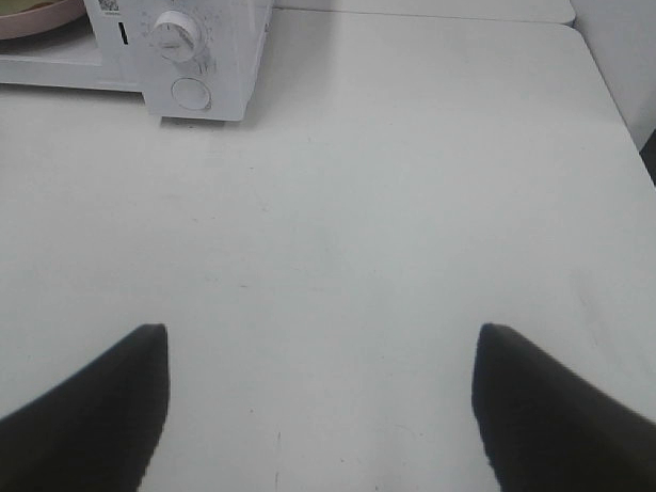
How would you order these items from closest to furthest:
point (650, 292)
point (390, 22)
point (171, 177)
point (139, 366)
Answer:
point (139, 366) → point (650, 292) → point (171, 177) → point (390, 22)

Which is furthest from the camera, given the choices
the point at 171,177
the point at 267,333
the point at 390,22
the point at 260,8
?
the point at 390,22

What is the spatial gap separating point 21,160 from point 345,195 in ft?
0.99

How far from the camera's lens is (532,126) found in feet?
1.82

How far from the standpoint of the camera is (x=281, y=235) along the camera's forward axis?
45.2 centimetres

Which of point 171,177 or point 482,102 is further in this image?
point 482,102

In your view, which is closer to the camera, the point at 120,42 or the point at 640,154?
the point at 120,42

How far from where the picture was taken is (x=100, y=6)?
42.7cm

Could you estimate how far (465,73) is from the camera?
1.994ft

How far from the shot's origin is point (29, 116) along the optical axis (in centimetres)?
53.2

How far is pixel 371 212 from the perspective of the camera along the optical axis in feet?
1.55

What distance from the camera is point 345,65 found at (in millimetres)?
608

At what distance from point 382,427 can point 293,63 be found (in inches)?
16.46

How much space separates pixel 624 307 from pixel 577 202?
0.11 meters

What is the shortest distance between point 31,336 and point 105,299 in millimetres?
54

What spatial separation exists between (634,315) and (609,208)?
11.3 cm

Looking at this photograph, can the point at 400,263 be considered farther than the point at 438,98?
No

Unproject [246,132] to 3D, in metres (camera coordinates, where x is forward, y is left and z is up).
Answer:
(0.530, 0.081, 0.114)

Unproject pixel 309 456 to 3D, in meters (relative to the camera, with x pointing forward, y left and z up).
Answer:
(0.346, 0.012, -0.133)

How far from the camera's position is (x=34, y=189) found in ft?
1.56

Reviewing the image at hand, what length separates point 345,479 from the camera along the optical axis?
1.111ft

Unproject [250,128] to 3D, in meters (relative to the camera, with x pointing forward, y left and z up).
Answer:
(0.535, 0.079, 0.119)

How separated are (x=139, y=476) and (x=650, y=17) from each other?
0.61 meters
